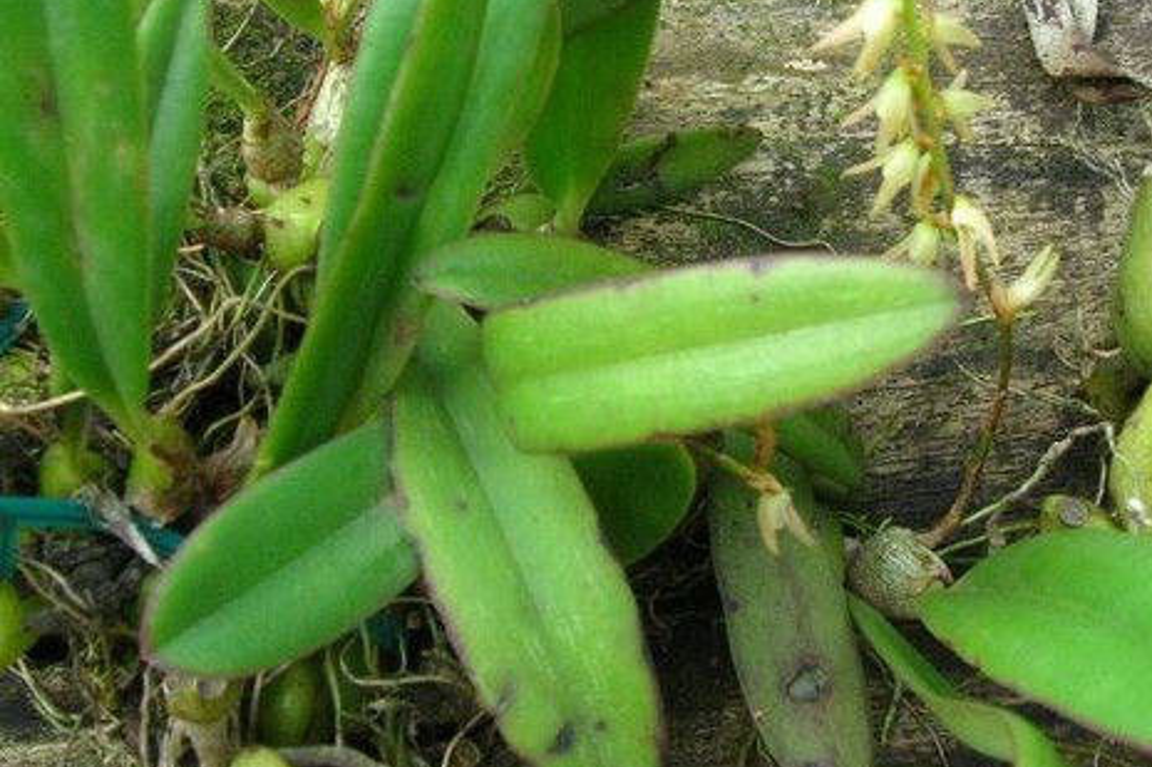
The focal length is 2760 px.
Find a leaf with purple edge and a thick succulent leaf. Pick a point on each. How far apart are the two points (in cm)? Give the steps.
Leaf with purple edge: at (706, 346), depth ≈ 22.6 cm
Thick succulent leaf: at (391, 162), depth ≈ 23.4 cm
Difference across the image ≈ 3.1 cm
Depth difference = 23.4 - 22.6 = 0.8 cm
Straight-line distance = √(difference across the image² + depth difference²) = √(3.1² + 0.8²) = 3.2 cm
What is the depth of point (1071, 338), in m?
0.297
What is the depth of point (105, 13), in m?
0.236
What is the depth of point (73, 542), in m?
0.261
